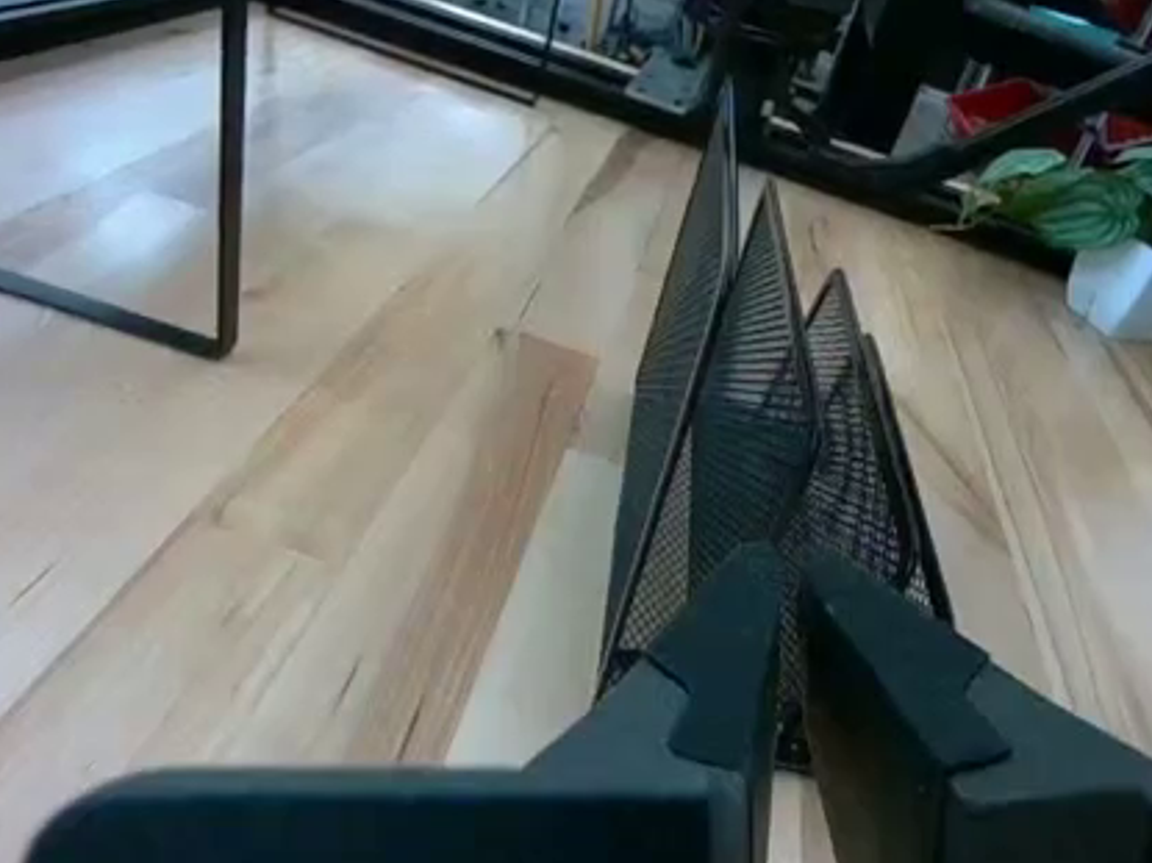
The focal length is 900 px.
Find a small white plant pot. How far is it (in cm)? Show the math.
Position in the image: (1136, 289)
Edge pixels: (1142, 242), (1142, 337)
Span in the image = 337 - 242 = 95 px
True span ≈ 7.2 cm
Distance from the camera = focal length × true span / span in the image = 900 × 7.2 / 95 = 68.2 cm
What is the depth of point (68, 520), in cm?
23.4
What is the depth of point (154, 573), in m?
0.229
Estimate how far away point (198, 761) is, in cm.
19.5
